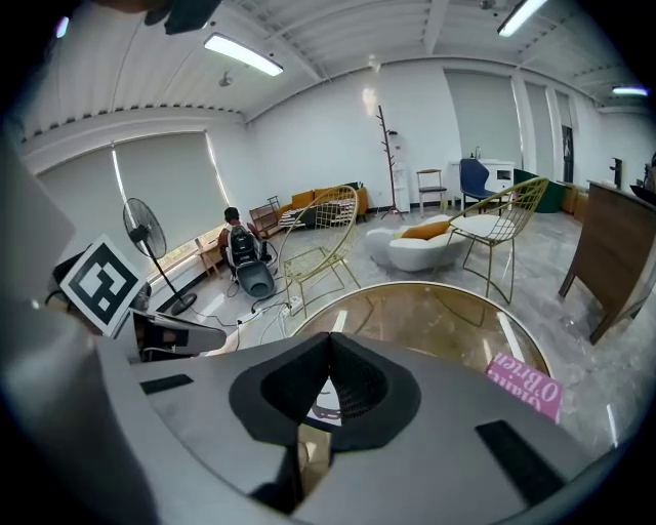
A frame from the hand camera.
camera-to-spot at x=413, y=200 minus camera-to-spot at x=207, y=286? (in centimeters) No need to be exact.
Around 66cm
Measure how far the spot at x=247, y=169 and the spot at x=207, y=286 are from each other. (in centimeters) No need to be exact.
Around 261cm
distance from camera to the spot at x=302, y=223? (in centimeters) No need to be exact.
Around 285cm
